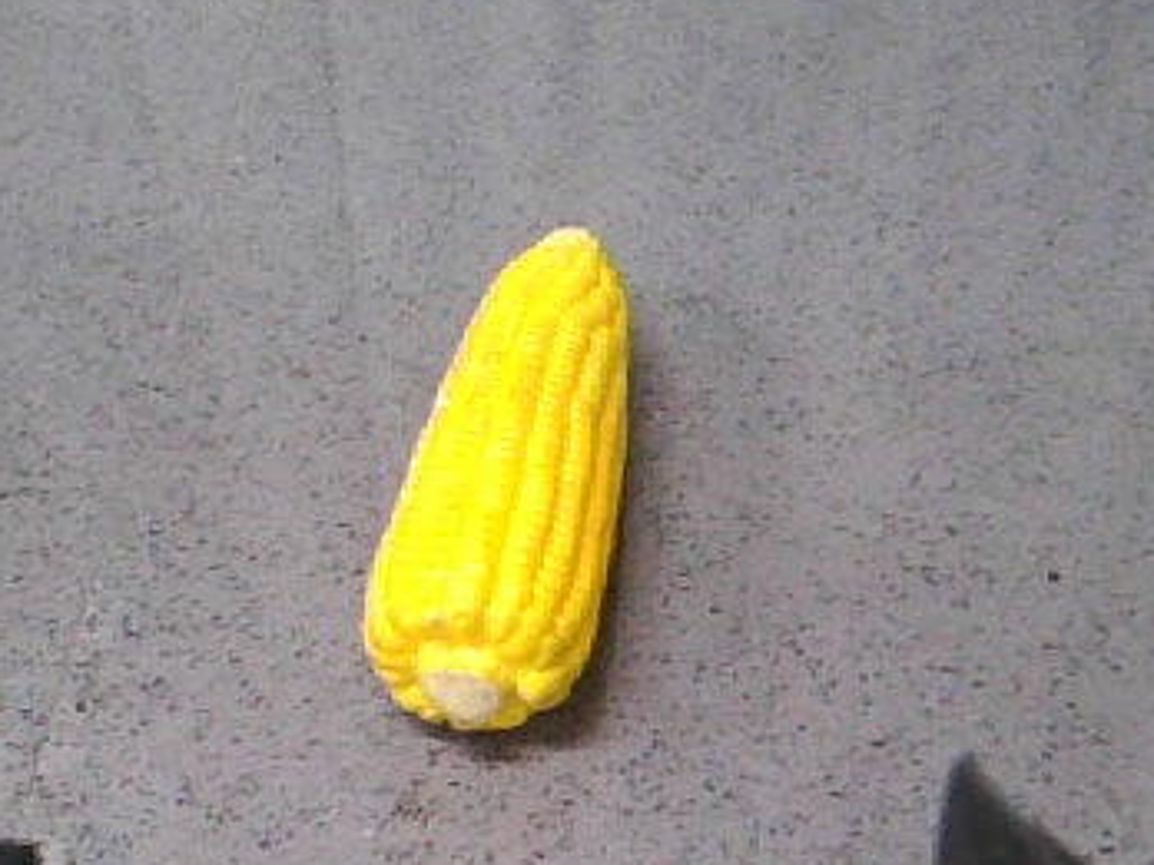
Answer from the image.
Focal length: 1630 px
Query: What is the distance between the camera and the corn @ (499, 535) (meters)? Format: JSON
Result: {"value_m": 0.352}
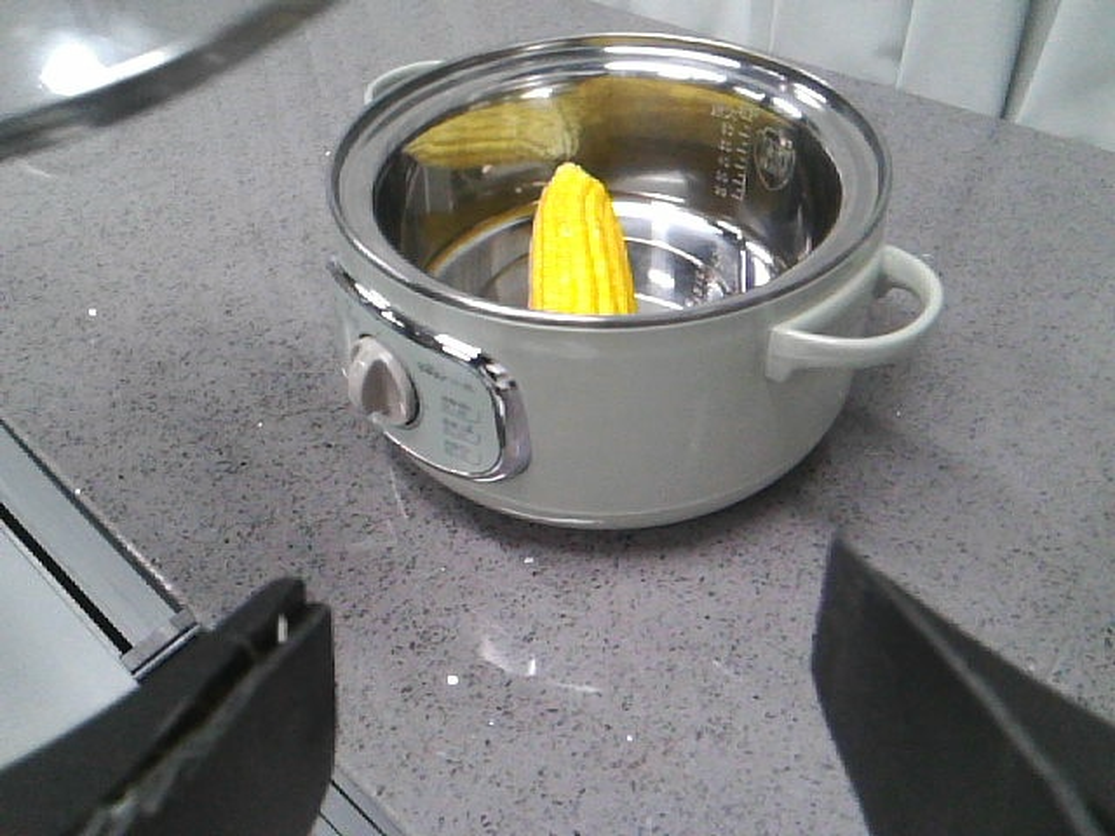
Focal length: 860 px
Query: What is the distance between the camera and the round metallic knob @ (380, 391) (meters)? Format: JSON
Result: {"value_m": 0.344}
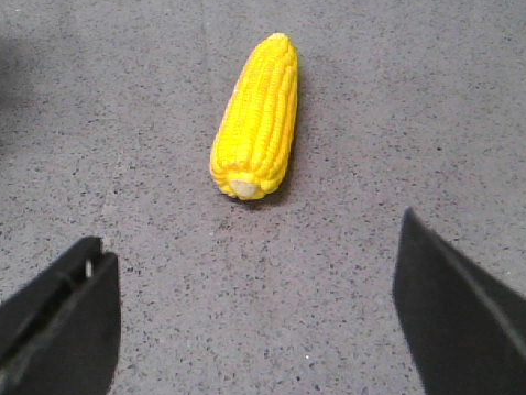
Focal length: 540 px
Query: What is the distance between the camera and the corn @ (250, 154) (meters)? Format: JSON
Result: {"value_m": 0.340}
